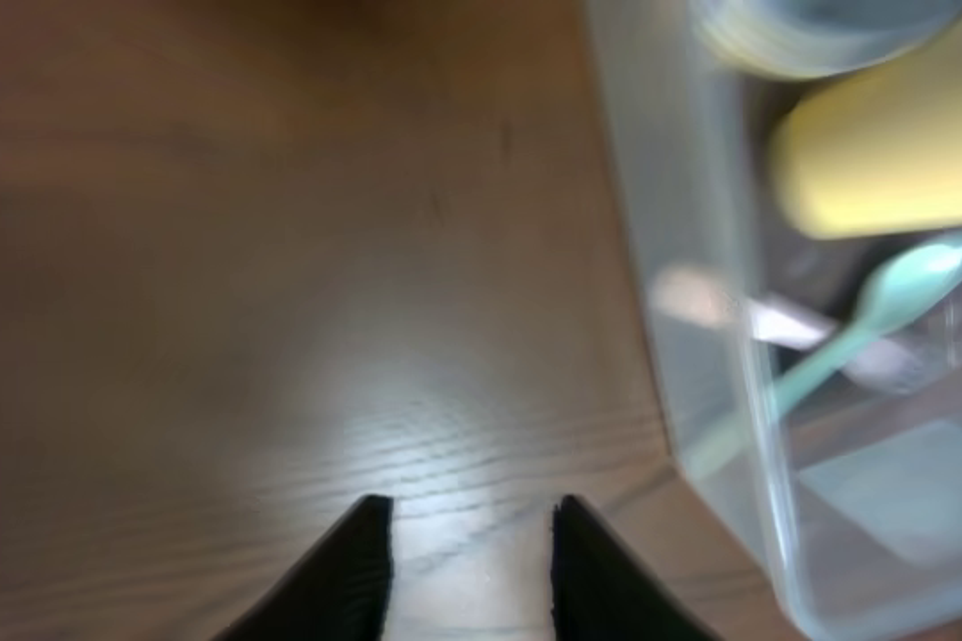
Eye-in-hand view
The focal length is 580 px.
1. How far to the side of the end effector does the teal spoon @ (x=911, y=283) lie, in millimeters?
right: 226 millimeters
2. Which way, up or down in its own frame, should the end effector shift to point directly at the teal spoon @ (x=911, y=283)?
down
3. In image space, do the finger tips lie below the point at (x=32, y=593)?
no
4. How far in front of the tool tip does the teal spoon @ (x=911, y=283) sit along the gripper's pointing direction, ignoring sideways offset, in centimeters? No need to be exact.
20 centimeters
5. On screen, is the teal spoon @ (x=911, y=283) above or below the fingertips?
above
